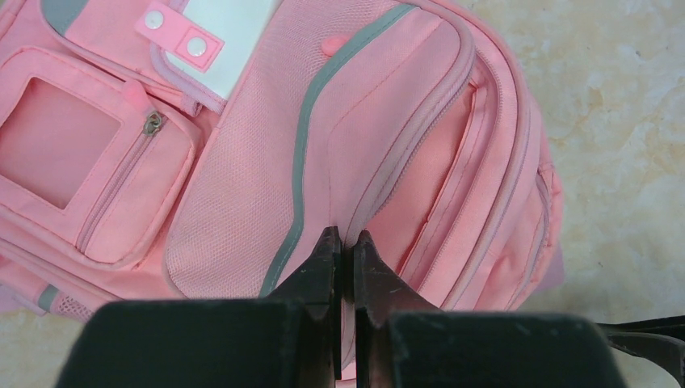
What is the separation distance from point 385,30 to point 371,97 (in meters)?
0.033

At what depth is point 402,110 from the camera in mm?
145

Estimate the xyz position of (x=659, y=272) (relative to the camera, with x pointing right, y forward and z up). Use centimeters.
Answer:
(27.6, 30.6, -6.9)

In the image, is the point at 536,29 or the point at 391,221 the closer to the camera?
the point at 391,221

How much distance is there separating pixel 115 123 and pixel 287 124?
5.19 inches

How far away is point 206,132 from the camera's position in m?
0.236

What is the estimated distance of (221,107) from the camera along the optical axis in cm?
22.6

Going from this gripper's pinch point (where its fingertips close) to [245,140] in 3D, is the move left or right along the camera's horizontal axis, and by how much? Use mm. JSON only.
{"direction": "left", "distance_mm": 62}

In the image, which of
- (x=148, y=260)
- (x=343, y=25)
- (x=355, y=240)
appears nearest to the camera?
(x=355, y=240)

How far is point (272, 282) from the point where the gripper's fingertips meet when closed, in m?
0.083

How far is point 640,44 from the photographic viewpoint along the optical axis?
1.042 ft

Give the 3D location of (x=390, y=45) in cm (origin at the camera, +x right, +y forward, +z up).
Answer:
(1.9, 15.6, 6.6)

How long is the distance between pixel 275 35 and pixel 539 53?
253mm

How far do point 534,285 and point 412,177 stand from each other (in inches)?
4.74

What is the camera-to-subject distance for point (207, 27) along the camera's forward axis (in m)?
0.228

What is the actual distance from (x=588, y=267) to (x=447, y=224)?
19.7 cm

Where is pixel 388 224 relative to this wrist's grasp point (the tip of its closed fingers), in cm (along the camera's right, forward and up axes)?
(2.4, 6.0, 0.1)

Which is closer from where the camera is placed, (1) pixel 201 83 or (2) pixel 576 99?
(1) pixel 201 83

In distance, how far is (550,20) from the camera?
0.322 metres

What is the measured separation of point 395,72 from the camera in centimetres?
15.4

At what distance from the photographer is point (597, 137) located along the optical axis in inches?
12.38

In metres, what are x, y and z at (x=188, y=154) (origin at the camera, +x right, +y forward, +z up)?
(-0.103, 0.224, 0.025)

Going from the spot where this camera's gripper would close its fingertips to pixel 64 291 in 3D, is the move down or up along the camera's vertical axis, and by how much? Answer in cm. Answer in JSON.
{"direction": "down", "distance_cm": 4.7}

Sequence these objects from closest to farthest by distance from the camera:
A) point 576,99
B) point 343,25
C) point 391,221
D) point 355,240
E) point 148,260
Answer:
1. point 355,240
2. point 343,25
3. point 391,221
4. point 148,260
5. point 576,99

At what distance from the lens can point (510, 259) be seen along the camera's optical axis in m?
0.231

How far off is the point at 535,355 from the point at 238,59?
23.7cm
